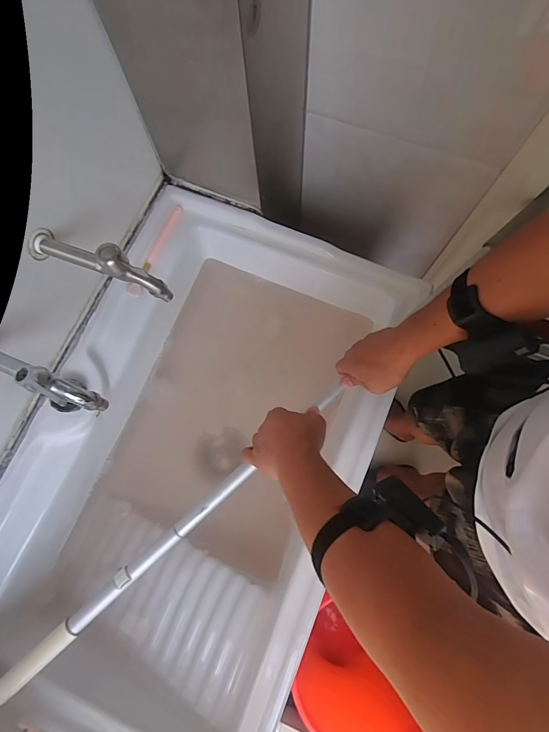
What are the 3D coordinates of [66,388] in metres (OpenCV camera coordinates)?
(-0.235, 0.026, 0.420)

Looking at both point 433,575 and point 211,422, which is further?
point 211,422

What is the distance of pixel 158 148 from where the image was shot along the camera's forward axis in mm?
610

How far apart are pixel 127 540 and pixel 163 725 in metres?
0.256

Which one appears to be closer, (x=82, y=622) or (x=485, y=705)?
(x=485, y=705)

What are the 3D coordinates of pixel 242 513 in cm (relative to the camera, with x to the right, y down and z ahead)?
(-5.7, 26.2, 65.7)

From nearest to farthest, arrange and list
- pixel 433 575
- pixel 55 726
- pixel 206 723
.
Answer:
pixel 433 575, pixel 55 726, pixel 206 723

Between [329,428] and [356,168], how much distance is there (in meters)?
0.533

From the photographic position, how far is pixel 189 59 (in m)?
0.433

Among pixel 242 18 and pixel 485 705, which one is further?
pixel 242 18

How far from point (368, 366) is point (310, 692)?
0.861m

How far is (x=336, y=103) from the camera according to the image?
64.3 cm

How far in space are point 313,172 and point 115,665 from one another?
96.3 cm

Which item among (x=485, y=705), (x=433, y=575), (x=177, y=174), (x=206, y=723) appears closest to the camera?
(x=485, y=705)

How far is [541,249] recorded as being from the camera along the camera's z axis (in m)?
0.322

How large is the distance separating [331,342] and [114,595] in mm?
529

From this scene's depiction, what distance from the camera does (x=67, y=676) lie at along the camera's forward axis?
519mm

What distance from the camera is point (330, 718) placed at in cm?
85.7

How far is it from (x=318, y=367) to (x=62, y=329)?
1.449 feet

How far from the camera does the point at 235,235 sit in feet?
2.215

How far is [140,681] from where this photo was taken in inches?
21.91

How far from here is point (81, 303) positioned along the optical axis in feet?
1.948

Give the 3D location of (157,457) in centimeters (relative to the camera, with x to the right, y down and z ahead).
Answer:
(-21.7, 17.0, 69.0)
